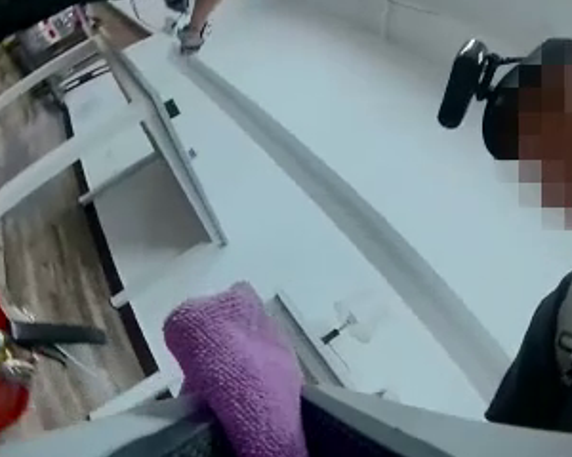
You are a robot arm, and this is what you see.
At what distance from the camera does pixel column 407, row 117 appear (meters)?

1.838 meters

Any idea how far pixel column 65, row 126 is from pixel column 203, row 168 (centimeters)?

181.5 centimeters

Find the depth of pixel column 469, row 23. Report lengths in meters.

1.727 meters

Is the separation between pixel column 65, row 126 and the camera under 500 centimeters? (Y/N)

Y

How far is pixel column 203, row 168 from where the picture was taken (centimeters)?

187.2 centimeters

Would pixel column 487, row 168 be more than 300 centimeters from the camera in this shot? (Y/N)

N

